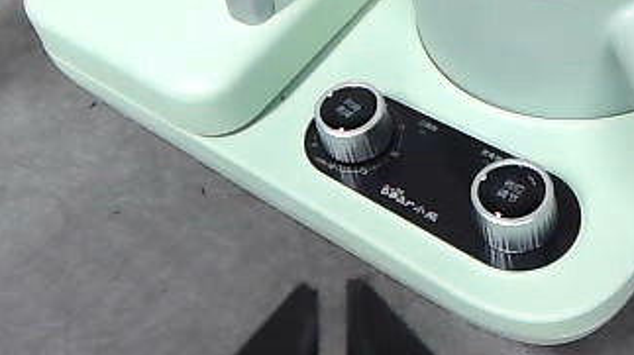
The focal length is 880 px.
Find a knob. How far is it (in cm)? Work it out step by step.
Location: (354, 118)
Edge pixels: (339, 85), (367, 160)
Span in pixels = sqrt((367 - 339)**2 + (160 - 85)**2) = 80 px
Actual span ~ 3.8 cm
Distance = focal length * actual span / span in pixels = 880 * 3.8 / 80 = 41.8 cm
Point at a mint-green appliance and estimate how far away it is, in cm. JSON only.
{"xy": [528, 220], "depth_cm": 34.3}
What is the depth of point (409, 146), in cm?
39.7
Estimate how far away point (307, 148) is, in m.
0.41
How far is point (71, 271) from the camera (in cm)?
46.8
